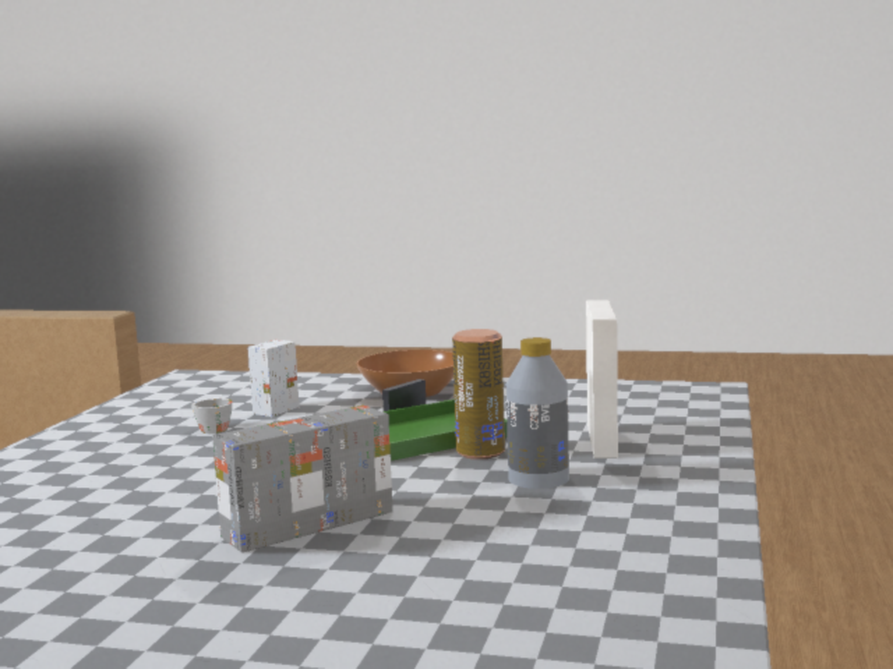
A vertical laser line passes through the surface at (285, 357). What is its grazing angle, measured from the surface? 0°
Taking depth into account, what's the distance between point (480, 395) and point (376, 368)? 382 mm
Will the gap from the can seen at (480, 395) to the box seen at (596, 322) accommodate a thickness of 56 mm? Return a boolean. true
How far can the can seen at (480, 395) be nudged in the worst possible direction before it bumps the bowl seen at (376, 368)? 204 mm
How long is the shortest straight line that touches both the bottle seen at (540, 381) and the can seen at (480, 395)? 50 mm
